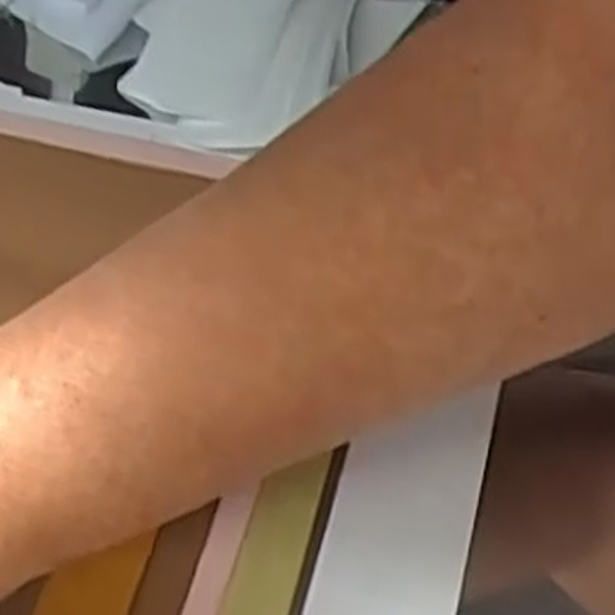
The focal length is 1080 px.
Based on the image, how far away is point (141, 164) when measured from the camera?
0.398 metres

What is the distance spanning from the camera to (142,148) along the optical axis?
1.314 feet

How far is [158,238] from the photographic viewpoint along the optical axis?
0.858ft

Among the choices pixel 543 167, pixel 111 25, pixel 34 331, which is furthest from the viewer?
pixel 111 25

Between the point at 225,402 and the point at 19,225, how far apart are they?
0.164 metres

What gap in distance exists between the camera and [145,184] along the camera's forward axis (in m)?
0.390

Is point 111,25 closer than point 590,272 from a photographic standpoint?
No

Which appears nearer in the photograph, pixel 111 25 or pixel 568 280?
pixel 568 280

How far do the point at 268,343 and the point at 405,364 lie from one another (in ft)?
0.107

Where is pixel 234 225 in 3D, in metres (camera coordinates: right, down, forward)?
(-0.017, -0.019, 0.250)

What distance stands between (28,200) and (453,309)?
196 millimetres

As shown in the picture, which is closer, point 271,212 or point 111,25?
point 271,212

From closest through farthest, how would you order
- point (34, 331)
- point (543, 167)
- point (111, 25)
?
point (543, 167), point (34, 331), point (111, 25)

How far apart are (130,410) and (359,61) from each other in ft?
0.867

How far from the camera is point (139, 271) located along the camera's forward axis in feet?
0.836

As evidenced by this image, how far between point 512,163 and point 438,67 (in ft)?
0.096

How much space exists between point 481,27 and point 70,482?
5.41 inches

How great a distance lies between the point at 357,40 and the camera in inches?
18.01

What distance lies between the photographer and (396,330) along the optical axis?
0.243 m

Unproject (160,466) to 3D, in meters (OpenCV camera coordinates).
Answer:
(-0.033, 0.036, 0.246)

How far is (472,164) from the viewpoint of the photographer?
0.234 metres

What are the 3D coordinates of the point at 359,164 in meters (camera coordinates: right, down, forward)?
(0.012, -0.032, 0.244)

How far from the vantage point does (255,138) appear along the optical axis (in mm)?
391
